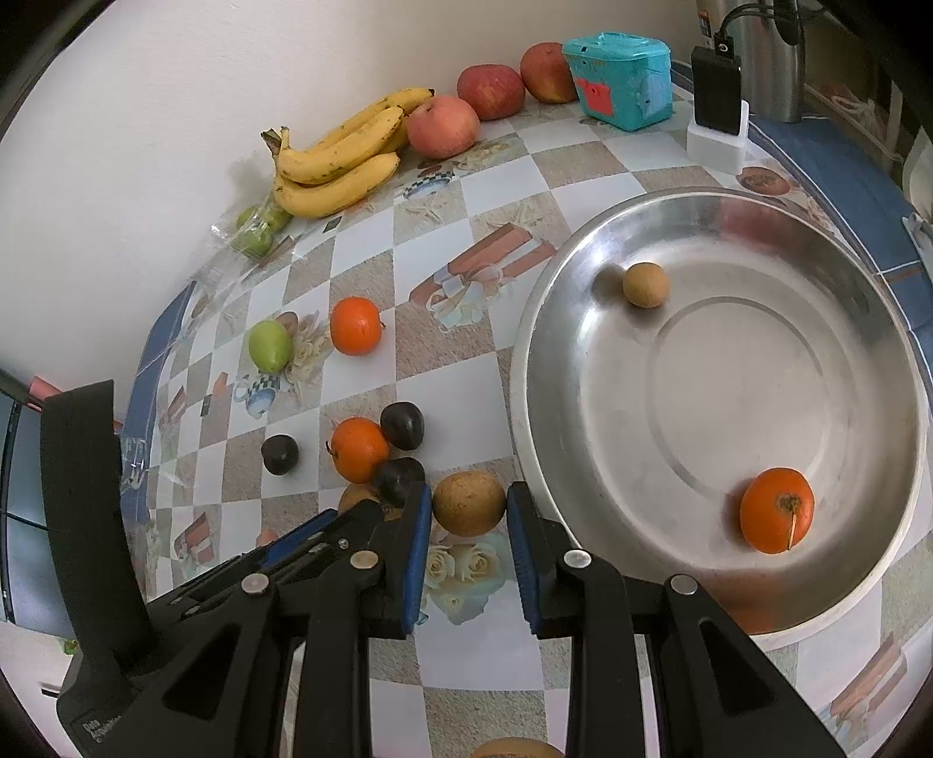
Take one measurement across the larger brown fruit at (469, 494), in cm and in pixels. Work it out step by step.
True size ≈ 2.5 cm
Endpoints: (469, 470), (469, 538)
Apparent size = 538 - 470 = 68 px
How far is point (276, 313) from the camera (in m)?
0.313
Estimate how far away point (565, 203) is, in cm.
21.9
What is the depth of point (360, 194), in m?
0.319
